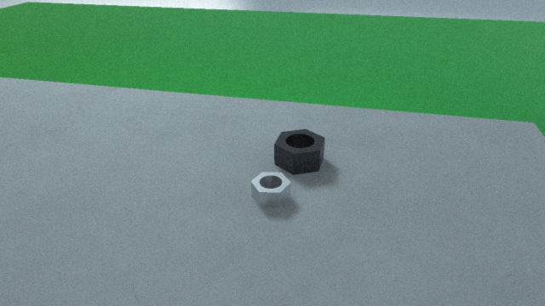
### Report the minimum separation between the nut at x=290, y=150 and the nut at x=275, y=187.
approx. 0.7 in

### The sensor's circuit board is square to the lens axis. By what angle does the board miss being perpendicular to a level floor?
approx. 31 degrees

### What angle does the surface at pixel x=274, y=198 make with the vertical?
approx. 0 degrees

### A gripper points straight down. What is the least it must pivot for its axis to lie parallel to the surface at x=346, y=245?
approx. 90 degrees

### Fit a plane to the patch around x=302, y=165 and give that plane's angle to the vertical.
approx. 0 degrees

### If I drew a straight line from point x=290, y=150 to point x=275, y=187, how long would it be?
approx. 1.4 in

